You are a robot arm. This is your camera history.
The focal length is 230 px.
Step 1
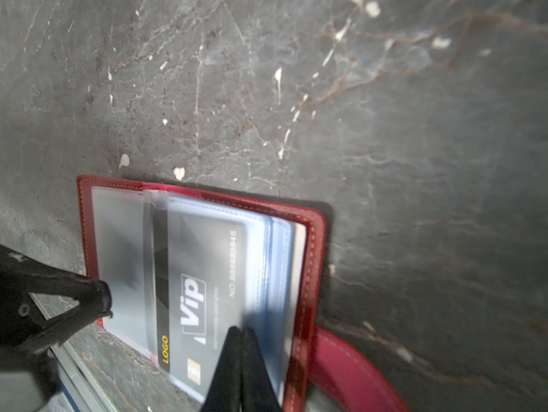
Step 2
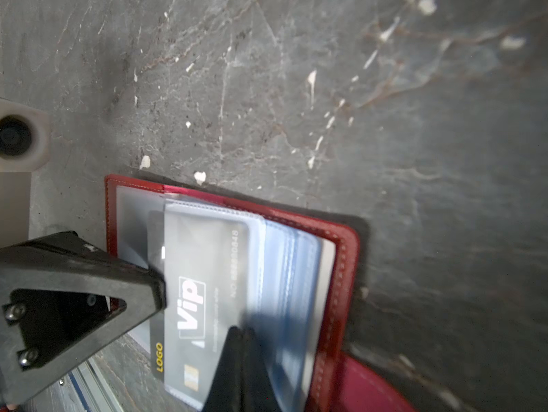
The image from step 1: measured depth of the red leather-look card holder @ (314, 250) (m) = 0.08
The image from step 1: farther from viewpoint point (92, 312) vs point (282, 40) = point (92, 312)
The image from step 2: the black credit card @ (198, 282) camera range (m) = 0.10
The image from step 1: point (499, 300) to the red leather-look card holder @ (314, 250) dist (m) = 0.05
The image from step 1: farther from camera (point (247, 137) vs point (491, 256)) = point (247, 137)
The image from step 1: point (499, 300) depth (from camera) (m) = 0.07
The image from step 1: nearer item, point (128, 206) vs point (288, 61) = point (288, 61)
